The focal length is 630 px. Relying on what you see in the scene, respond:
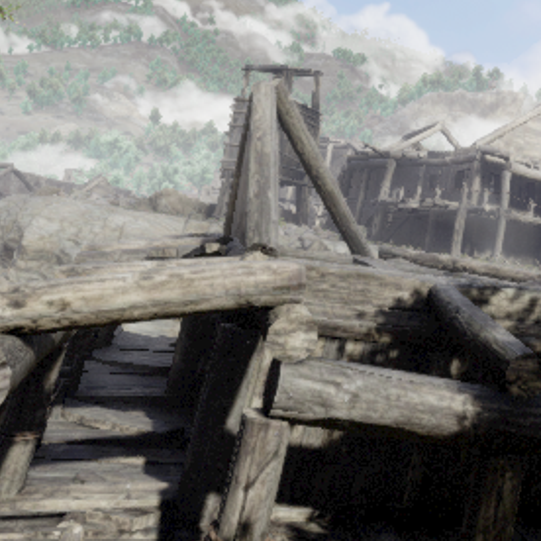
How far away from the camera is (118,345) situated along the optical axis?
650 inches

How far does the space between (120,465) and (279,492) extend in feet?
8.31

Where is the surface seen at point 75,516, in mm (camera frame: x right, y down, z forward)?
(-2102, 2721, 7349)

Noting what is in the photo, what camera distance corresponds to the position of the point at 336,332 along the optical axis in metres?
7.51

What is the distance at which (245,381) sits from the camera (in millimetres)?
7438

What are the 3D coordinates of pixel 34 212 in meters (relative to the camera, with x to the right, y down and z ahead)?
(-11.25, -2.83, 32.37)

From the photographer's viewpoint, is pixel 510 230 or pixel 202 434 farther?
pixel 510 230

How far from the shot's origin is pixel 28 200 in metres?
34.0

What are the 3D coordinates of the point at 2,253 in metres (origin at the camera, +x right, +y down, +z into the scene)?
(-12.82, -0.83, 32.78)

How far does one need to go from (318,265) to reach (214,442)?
239 centimetres

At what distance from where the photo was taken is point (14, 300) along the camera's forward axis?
207 inches

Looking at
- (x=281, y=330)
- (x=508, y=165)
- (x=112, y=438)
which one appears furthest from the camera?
(x=508, y=165)

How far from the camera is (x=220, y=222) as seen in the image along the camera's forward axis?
97.3 ft

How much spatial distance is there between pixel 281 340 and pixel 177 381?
6.83m

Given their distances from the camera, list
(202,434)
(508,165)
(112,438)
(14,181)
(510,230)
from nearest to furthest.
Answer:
(202,434)
(112,438)
(508,165)
(510,230)
(14,181)

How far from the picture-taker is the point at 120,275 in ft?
17.9

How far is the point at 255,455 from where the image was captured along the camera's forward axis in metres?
5.28

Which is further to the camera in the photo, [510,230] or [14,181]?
[14,181]

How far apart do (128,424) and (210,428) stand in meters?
3.01

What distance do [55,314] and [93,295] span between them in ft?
1.03

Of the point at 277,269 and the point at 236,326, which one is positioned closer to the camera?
the point at 277,269

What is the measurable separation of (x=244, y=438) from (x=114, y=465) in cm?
423

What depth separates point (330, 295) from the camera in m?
7.56
